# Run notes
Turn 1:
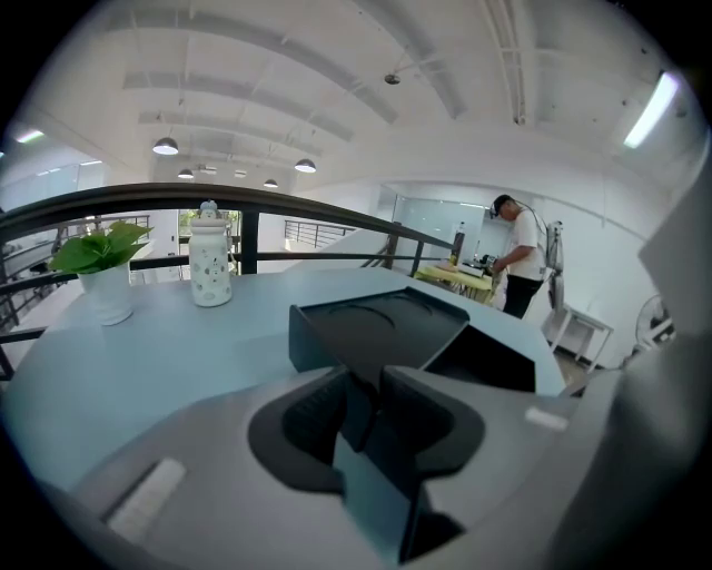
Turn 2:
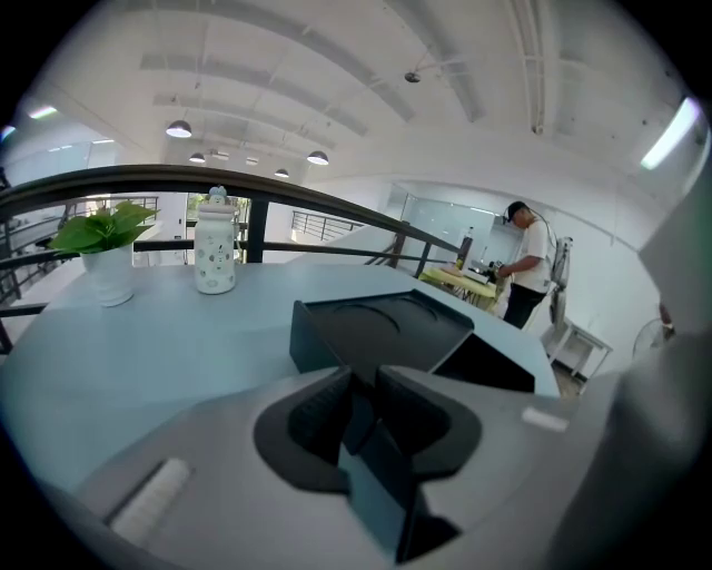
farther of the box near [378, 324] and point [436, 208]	point [436, 208]
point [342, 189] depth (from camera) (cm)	482.6
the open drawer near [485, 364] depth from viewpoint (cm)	22.3
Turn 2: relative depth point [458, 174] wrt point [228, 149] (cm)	-99.5
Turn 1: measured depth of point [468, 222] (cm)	404.9
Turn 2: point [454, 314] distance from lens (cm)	26.7
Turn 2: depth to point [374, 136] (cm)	371.0
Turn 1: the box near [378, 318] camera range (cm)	21.4
